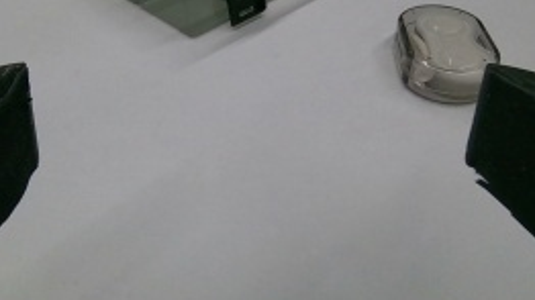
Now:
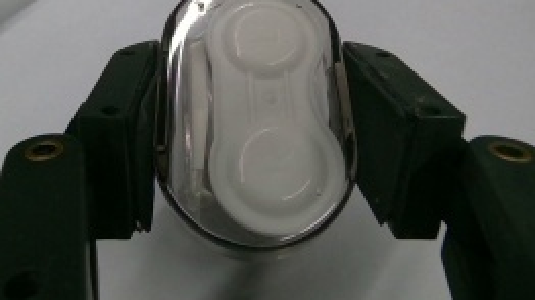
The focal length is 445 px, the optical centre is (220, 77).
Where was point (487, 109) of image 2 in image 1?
out of view
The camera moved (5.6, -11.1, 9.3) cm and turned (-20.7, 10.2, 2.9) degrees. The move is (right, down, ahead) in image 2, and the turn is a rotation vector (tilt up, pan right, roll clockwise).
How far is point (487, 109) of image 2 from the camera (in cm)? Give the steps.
In image 1: out of view, so can't triangulate
Depth ≈ 13.9 cm
